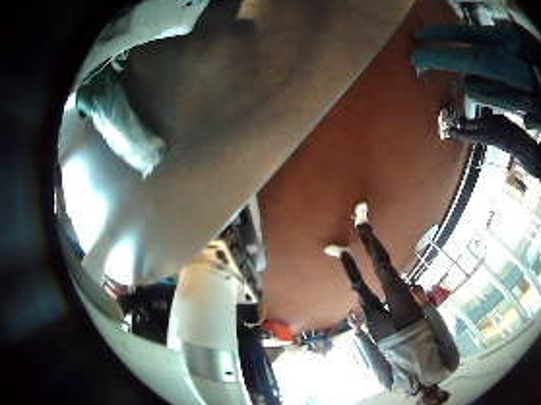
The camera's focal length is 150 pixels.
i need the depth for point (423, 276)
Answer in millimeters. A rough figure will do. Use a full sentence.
The depth of point (423, 276) is 1377 millimetres.

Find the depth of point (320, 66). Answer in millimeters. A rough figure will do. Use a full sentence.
The image puts point (320, 66) at a depth of 40 millimetres.

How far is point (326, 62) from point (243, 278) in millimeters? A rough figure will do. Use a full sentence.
distance from point (326, 62) to point (243, 278) is roughly 281 millimetres

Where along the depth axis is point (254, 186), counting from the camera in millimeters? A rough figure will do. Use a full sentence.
Point (254, 186) lies at roughly 68 millimetres from the camera.

